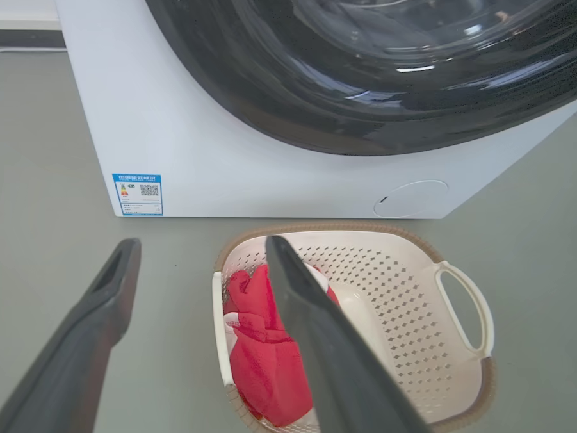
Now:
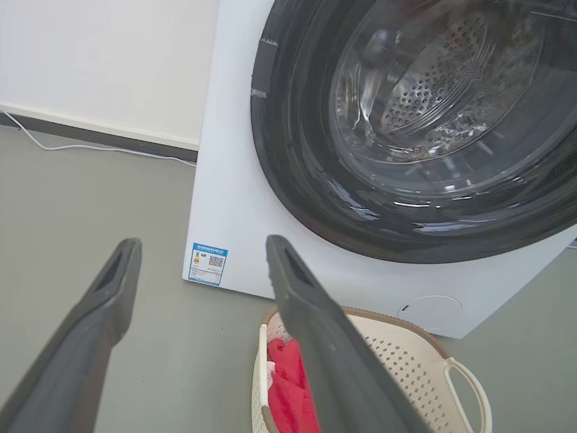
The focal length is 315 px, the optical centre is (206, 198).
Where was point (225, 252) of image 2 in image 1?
[157, 178]
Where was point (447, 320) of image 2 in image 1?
[429, 203]
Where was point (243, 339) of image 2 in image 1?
[200, 271]
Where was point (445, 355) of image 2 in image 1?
[436, 258]
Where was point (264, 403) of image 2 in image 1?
[228, 380]
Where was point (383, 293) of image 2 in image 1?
[358, 188]
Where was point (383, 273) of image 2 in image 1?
[360, 167]
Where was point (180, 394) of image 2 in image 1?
[135, 355]
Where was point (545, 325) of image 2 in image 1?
[522, 182]
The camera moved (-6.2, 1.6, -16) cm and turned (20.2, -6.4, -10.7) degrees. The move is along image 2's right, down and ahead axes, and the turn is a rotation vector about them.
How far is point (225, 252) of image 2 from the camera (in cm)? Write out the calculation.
In image 1: (157, 178)
Lens distortion: small
Without the rotation = (157, 178) rotated by (-20.2, 6.4, 10.7) degrees = (186, 285)
Disparity in x = 186 - 225 = -39 px
Pixels from centre = 186 - 206 = -20 px
Depth = (focal length · move right - pixels from centre · move ahead) / disparity = (315 · (-6.2) - (-20) · (-16)) / (-39) = (-1953 - 320) / (-39) = -2273 / (-39) = 58.3 cm
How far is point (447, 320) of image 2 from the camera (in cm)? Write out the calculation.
In image 1: (429, 203)
Lens distortion: too large to triangulate
Depth by eye ≈ 59.0 cm
